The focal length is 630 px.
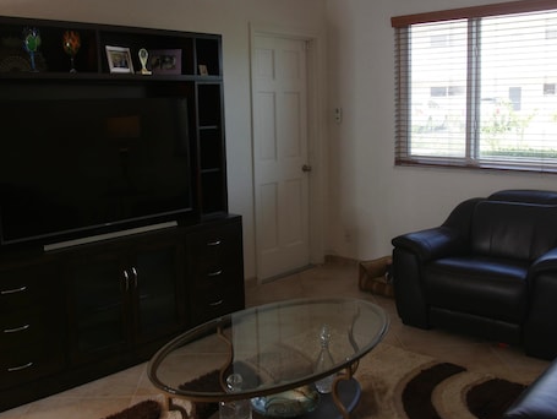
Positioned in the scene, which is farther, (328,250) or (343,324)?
(328,250)

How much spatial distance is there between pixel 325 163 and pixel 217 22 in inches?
64.6

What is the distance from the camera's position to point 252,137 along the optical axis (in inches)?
191

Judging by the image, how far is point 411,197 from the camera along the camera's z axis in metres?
5.11

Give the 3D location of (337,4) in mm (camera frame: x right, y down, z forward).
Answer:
(498, -1737, 5310)

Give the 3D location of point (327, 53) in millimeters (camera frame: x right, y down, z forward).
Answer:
(424, -1352, 5429)

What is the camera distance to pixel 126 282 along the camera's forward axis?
3450mm

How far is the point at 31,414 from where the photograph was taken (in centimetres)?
302

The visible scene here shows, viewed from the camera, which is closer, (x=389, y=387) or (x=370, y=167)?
(x=389, y=387)

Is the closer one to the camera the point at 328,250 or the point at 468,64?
the point at 468,64

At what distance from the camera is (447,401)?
3.02m

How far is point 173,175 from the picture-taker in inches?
152

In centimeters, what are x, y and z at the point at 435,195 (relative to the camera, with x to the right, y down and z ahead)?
(124, -11, 497)

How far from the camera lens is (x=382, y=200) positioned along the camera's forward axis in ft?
17.4

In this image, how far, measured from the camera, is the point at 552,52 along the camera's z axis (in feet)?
14.0

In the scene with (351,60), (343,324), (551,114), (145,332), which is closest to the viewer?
(343,324)

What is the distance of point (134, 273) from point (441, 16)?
9.70 ft

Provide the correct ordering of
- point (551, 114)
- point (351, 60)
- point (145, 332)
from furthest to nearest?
point (351, 60) → point (551, 114) → point (145, 332)

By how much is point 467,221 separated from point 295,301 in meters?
1.73

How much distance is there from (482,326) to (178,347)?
1929mm

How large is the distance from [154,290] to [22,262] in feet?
2.68

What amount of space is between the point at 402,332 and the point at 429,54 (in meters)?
2.22

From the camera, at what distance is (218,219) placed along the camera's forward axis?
3.96 meters
